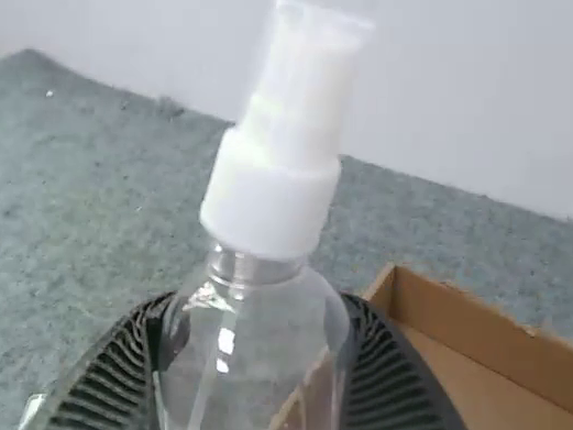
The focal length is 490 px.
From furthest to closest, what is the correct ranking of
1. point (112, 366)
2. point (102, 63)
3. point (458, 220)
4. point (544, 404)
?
1. point (102, 63)
2. point (458, 220)
3. point (544, 404)
4. point (112, 366)

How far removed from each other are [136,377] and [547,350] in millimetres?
337

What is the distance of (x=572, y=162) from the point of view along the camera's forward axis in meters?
0.509

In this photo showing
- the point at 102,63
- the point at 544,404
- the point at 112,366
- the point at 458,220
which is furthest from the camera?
the point at 102,63

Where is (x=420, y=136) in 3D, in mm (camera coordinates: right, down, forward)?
(152, -88, 561)

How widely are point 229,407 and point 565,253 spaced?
474 millimetres

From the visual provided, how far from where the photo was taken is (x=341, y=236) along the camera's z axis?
1.614 feet

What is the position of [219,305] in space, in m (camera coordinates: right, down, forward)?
(-0.014, 0.019, 0.104)

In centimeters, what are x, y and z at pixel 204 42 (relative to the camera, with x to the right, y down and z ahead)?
(-10.1, -21.2, 60.4)

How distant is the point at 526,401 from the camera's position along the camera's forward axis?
1.204 feet

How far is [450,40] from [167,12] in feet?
1.108

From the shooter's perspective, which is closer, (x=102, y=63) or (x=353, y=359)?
(x=353, y=359)

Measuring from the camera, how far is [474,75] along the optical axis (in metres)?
0.497

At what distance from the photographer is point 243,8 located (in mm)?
558

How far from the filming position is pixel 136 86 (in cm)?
70.7

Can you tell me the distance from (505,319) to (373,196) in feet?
0.694

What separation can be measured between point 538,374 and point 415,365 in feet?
1.059

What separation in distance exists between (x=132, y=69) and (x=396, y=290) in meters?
0.492

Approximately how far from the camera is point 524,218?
52.2cm

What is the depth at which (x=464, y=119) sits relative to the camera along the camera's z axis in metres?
0.529

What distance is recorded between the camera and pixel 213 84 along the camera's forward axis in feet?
2.084

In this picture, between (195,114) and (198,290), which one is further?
(195,114)

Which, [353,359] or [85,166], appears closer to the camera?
[353,359]
